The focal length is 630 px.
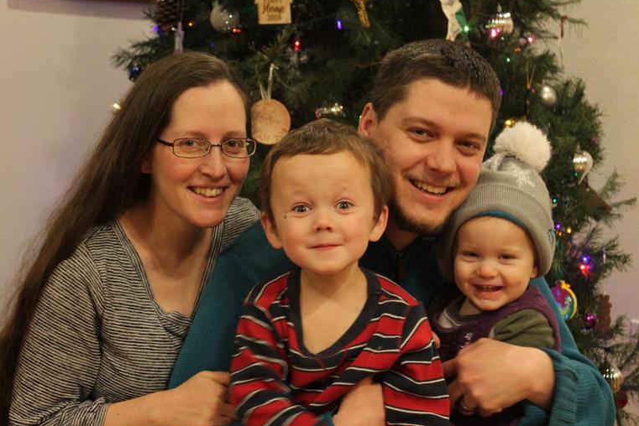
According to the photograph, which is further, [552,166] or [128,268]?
[552,166]

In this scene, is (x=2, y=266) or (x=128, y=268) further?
(x=2, y=266)

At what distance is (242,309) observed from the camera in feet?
4.55

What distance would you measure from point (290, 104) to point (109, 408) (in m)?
1.18

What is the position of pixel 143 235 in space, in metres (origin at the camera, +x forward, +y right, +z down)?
(1.53, -0.43, 0.05)

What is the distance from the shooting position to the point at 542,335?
1.34m

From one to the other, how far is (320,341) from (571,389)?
0.54 metres

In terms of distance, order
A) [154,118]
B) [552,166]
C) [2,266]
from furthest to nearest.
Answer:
[2,266] → [552,166] → [154,118]

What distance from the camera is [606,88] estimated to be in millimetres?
3091

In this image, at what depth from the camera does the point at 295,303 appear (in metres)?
1.16

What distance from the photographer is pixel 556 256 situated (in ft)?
7.50

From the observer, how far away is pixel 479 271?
4.37ft

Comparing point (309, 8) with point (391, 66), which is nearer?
point (391, 66)

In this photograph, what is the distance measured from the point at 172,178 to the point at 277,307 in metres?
0.44

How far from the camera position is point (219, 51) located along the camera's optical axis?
2231 millimetres

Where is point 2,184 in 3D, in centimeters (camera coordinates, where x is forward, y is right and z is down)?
(291, -147, -13)

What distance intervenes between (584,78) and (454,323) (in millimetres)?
2220

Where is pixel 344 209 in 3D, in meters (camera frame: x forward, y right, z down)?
(1.11, 0.04, -0.01)

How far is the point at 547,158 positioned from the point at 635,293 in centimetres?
197

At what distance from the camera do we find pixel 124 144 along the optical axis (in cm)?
146

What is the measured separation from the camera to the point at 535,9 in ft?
7.47

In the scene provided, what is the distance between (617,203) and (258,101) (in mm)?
1679

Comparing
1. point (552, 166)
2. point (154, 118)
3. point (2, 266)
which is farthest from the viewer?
point (2, 266)
